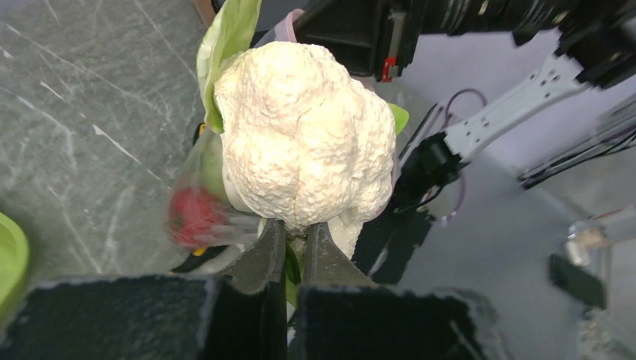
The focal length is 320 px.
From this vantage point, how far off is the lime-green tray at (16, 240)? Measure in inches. 13.4 in
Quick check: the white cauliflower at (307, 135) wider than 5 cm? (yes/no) yes
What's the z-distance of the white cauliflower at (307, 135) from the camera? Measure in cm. 11.6 cm
